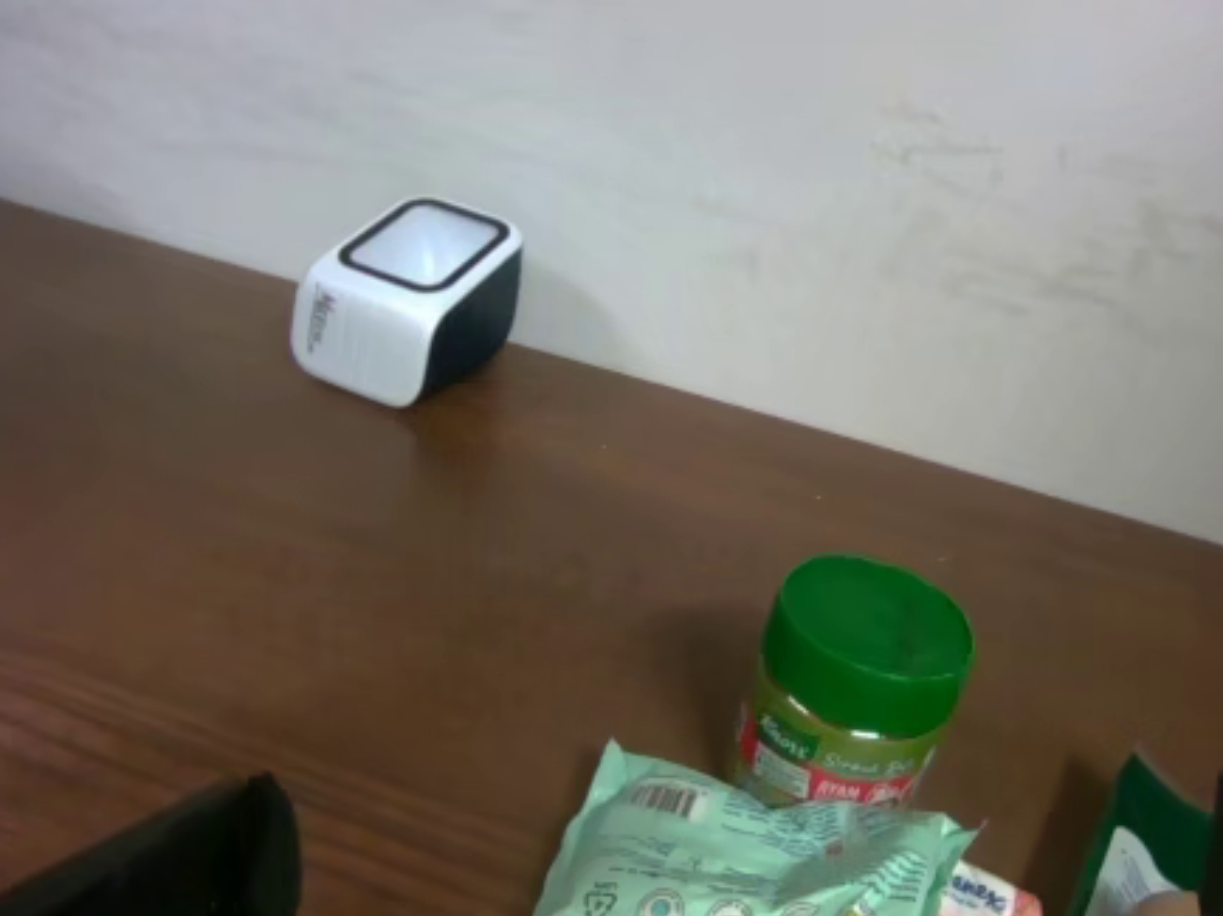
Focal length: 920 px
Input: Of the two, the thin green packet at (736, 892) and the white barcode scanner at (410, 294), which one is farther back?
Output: the white barcode scanner
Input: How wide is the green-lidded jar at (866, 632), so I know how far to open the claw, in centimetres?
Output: 6 cm
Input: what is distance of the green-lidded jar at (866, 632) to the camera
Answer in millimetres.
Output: 283 mm
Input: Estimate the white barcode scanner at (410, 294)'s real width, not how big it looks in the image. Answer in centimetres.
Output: 12 cm
